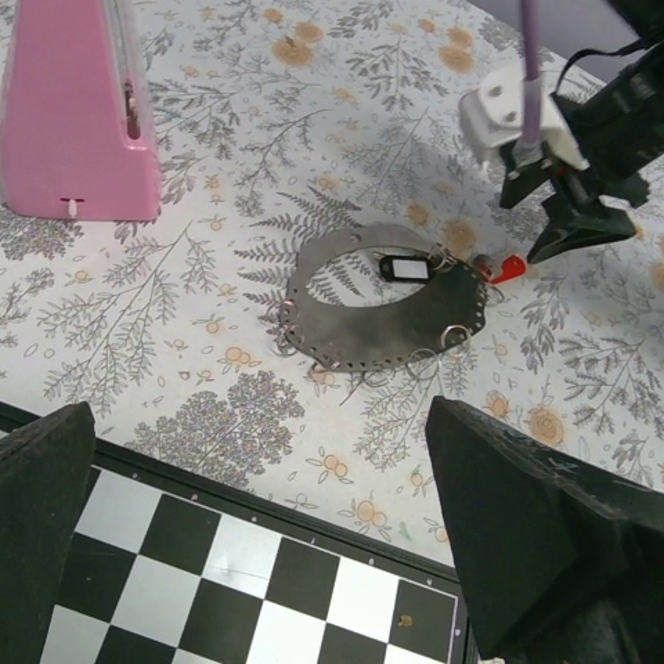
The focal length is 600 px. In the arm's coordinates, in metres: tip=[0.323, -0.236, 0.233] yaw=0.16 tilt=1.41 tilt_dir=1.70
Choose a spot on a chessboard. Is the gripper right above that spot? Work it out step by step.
Chessboard: at (215, 580)
Spot straight below the gripper: (192, 560)
Error right in the image: about 0.013 m
Error up in the image: about -0.009 m
Image right, in the arm's axes = (cos(yaw), sin(yaw)) = (cos(0.16), sin(0.16)) = (0.987, 0.159)
Image up, in the arm's axes = (-sin(yaw), cos(yaw)) = (-0.159, 0.987)
Move = error right * image right + error up * image up = 0.013 * (0.987, 0.159) + (-0.009) * (-0.159, 0.987) = (0.014, -0.007) m
New position = tip + move = (0.323, -0.236) + (0.014, -0.007) = (0.337, -0.243) m
Distance to move = sqrt(0.014^2 + (-0.007)^2) = 0.016 m
Lined up (within 0.02 m)? 0.016 < 0.02, so yes
